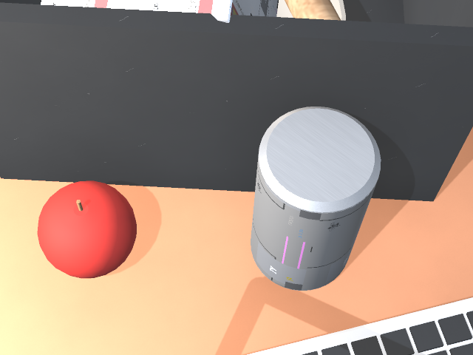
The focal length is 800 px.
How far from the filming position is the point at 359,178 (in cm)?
41.8

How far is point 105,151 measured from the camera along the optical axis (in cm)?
51.2

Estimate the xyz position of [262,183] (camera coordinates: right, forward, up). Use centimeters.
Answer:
(1.4, 42.8, -0.3)

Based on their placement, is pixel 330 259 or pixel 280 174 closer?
pixel 280 174

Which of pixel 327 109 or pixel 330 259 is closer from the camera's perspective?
pixel 327 109

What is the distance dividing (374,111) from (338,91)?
29 mm

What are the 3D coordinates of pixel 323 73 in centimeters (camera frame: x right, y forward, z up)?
(4.7, 42.8, 5.6)

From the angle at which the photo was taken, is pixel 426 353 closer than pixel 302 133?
No

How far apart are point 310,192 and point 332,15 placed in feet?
0.412

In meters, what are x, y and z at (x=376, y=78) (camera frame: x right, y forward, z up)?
(0.075, 0.429, 0.054)

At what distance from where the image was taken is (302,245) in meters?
0.451

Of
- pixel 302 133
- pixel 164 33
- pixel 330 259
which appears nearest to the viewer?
pixel 164 33

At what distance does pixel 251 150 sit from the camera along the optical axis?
0.502 m

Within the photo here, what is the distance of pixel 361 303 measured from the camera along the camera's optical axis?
0.514m

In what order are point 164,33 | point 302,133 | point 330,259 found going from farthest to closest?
point 330,259 → point 302,133 → point 164,33

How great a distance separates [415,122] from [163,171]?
16.9 centimetres

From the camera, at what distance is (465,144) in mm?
573

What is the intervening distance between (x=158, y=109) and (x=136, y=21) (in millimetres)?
74

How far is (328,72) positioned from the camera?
1.401 feet

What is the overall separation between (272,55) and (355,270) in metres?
0.176

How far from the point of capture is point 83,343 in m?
0.497

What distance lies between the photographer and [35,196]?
21.48 inches

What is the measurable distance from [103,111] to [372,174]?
0.163 meters
